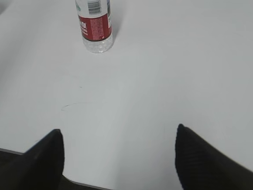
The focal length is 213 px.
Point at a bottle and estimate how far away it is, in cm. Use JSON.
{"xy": [95, 26], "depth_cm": 39.5}
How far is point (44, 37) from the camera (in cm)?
48.7
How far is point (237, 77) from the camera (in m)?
0.418
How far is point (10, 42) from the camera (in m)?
0.479
